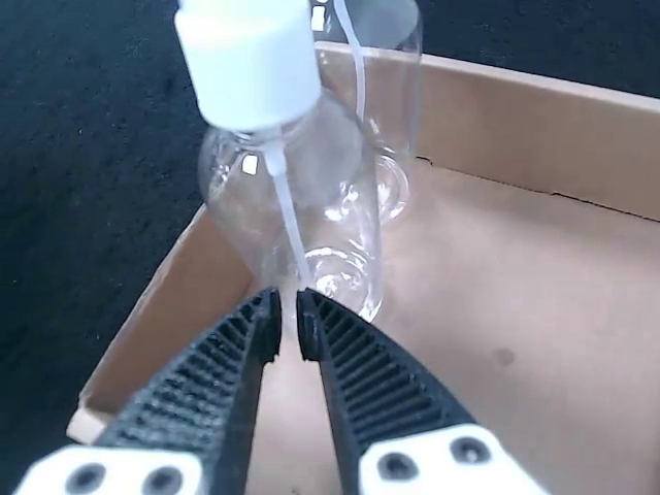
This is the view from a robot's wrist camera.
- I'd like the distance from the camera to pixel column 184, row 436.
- roughly 8.1 centimetres
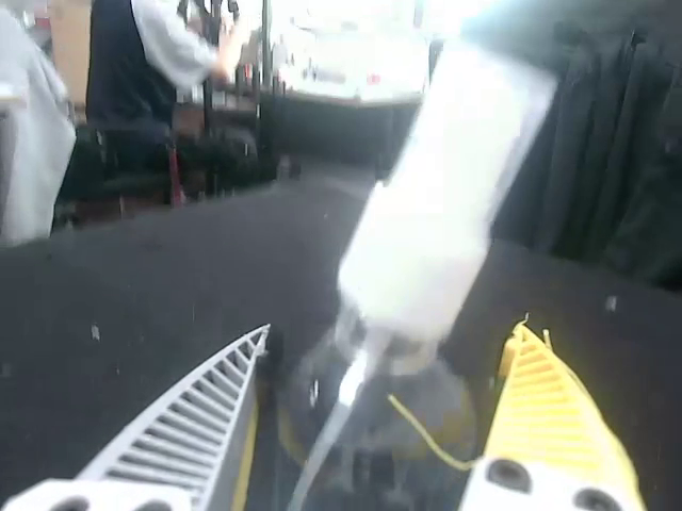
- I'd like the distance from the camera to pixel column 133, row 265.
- roughly 35.3 centimetres
